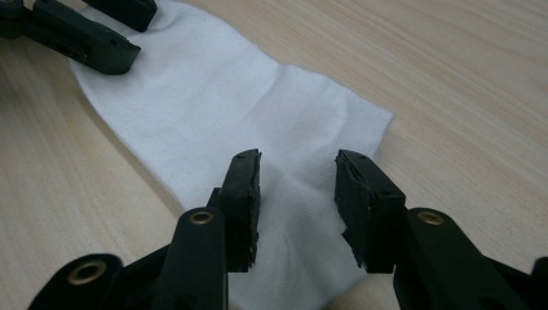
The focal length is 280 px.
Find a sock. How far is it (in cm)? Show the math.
Location: (226, 110)
Endpoints: (165, 185), (322, 75)
Size in the image = √((322 - 165)² + (185 - 75)²) = 192 px
Actual size ≈ 7.8 cm
Distance = focal length × actual size / size in the image = 280 × 7.8 / 192 = 11.4 cm
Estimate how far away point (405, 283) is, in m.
0.063
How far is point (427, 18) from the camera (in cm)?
16.3
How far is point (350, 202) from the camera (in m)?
0.080
